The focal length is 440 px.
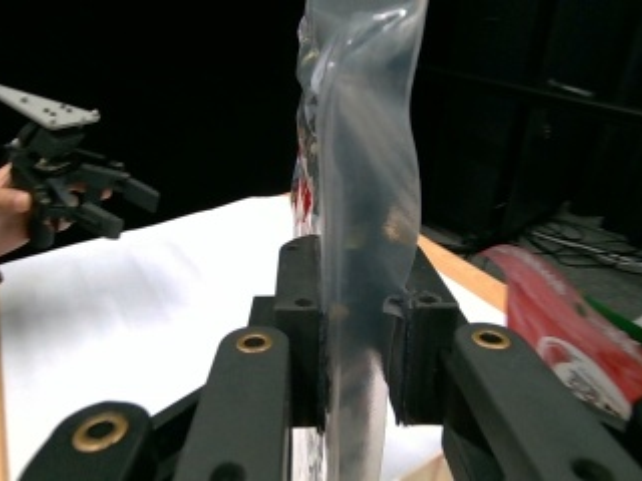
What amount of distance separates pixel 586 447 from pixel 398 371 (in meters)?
0.036

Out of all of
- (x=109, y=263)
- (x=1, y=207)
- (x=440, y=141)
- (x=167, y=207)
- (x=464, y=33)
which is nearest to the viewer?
(x=1, y=207)

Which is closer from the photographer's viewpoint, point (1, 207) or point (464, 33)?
point (1, 207)

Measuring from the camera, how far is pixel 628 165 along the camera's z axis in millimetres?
1833

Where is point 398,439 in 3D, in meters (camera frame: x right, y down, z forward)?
(0.067, 0.173, 0.379)

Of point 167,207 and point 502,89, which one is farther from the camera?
point 167,207

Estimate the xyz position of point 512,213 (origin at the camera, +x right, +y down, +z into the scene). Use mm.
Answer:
(769, -109, 1770)

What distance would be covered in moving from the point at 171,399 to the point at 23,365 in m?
0.172

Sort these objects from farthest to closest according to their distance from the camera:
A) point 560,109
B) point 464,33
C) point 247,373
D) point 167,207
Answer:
point 464,33 → point 167,207 → point 560,109 → point 247,373

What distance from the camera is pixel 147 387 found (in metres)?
0.422

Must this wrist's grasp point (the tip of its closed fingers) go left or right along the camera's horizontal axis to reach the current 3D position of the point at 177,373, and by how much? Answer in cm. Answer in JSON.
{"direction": "left", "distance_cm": 15.2}

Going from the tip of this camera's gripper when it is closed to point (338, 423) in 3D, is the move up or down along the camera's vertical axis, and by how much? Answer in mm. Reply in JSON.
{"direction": "down", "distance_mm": 30}

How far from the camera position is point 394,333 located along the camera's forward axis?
0.083 meters

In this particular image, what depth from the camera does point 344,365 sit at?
0.274 ft

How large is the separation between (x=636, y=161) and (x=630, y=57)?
0.416 metres

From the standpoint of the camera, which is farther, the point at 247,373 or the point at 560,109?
the point at 560,109

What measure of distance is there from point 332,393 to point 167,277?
0.529 m

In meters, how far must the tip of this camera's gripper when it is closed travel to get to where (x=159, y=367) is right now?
0.393

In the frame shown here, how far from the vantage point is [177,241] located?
64.9 centimetres

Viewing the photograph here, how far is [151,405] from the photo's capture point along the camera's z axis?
404mm

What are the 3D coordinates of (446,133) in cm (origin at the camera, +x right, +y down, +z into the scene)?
(48.1, -41.3, 168.8)

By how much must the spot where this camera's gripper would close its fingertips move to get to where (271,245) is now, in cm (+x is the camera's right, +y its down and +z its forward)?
(-7.9, 0.1, 53.3)

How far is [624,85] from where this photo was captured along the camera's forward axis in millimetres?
1704

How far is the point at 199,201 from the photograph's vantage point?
1.440m

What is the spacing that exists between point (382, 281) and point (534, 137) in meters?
1.694

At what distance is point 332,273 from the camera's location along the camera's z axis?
0.079 meters

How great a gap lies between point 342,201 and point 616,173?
2.227m
